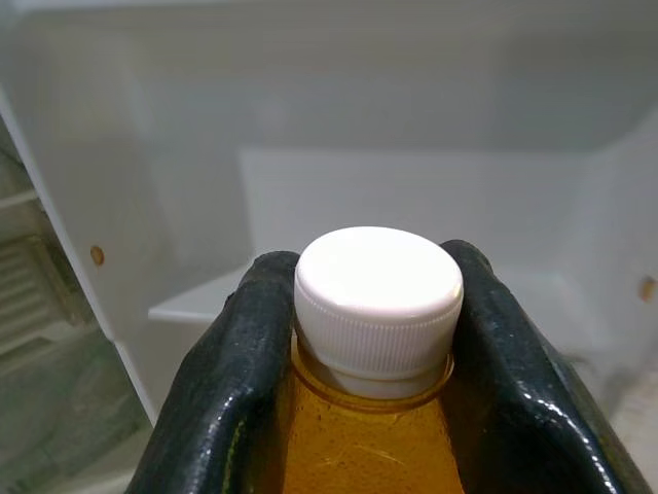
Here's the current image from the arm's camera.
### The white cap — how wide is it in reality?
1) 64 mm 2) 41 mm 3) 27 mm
3

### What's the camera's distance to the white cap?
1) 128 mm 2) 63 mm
2

